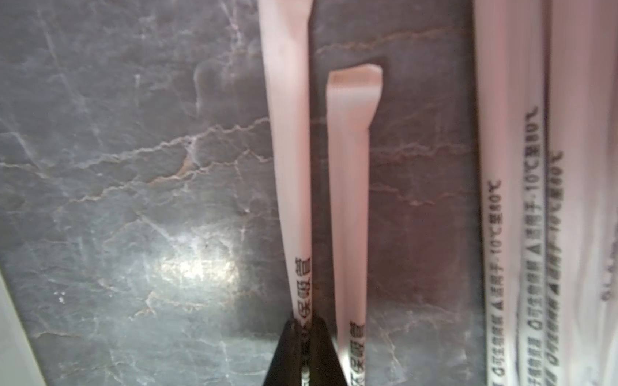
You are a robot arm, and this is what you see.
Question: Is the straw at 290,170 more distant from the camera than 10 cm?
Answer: no

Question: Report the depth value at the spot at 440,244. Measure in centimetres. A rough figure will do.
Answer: 9

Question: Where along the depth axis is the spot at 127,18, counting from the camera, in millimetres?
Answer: 70

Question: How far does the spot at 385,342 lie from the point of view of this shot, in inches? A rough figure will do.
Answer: 4

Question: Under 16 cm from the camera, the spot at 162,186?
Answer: yes

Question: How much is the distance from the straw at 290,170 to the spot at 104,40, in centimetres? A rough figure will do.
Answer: 7

